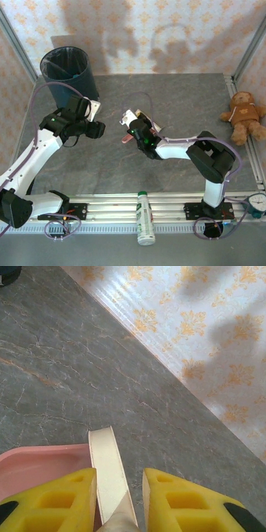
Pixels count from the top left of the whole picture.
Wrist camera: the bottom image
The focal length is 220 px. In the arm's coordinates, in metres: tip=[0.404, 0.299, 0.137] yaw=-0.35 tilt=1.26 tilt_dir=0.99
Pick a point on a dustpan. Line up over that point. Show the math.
Dustpan: at (24, 471)
Spot straight below the gripper: (31, 526)
Error right in the image: about -0.017 m
Error up in the image: about 0.038 m
Image right, in the arm's axes = (cos(yaw), sin(yaw)) = (cos(-0.35), sin(-0.35)) = (0.939, -0.343)
Image up, in the arm's axes = (-sin(yaw), cos(yaw)) = (0.343, 0.939)
Move = error right * image right + error up * image up = -0.017 * (0.939, -0.343) + 0.038 * (0.343, 0.939) = (-0.003, 0.042) m
New position = tip + move = (0.404, 0.299) + (-0.003, 0.042) = (0.401, 0.341) m
Length of the move = sqrt((-0.003)^2 + 0.042^2) = 0.042 m
Lined up already (within 0.02 m)? 0.042 >= 0.02, so no
